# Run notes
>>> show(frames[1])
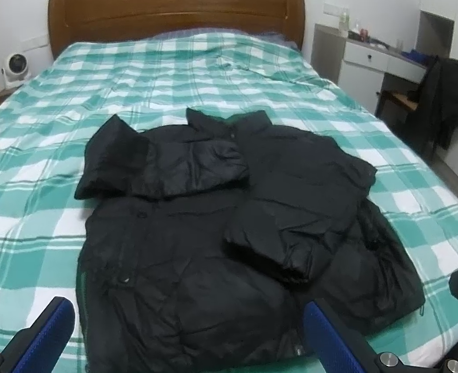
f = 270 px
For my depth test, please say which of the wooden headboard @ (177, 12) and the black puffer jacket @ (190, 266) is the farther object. the wooden headboard
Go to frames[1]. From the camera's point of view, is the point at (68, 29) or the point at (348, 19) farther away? the point at (348, 19)
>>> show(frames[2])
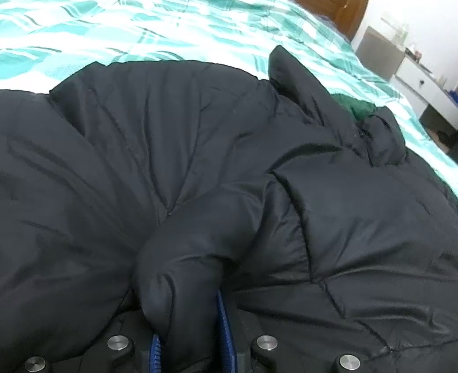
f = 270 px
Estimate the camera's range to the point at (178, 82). 17.4 centimeters
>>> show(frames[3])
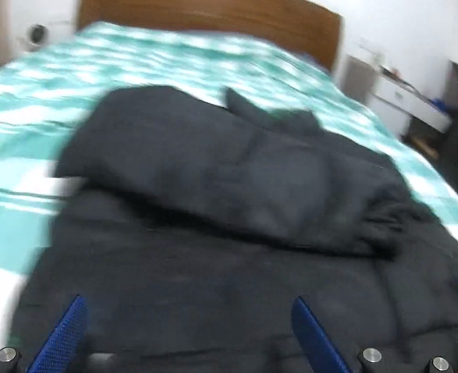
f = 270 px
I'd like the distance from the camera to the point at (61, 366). 6.2 centimeters
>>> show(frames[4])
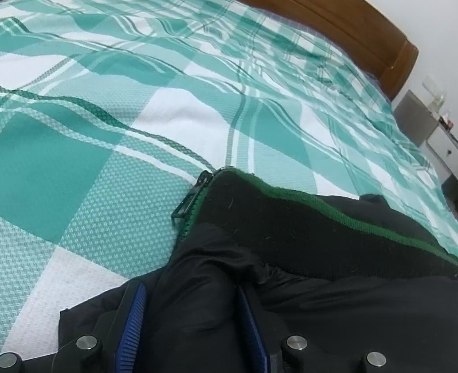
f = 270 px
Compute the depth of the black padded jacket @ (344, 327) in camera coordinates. 11.9 centimeters
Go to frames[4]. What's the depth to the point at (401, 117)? 161.3 centimeters
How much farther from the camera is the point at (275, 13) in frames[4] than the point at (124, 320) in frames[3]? 118.0 centimeters
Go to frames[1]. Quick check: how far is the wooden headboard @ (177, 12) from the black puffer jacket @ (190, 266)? 180.1 centimeters
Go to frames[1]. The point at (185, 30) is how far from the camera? 161.1 centimeters
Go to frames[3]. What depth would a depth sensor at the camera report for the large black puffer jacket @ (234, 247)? 18.0 centimeters
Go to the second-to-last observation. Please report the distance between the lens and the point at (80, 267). 13.7 centimeters
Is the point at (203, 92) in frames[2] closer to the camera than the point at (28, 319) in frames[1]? yep
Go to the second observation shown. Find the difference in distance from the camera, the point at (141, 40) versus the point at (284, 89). 8.6 centimeters
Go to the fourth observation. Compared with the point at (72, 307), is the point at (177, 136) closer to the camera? nope
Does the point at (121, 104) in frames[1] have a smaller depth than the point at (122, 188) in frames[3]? nope
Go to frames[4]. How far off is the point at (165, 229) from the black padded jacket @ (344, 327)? 10.7 centimeters
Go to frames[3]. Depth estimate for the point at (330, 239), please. 20.2 centimeters
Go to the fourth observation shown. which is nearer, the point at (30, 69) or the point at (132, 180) the point at (132, 180)
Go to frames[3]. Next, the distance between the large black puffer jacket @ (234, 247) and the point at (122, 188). 9.9 centimeters
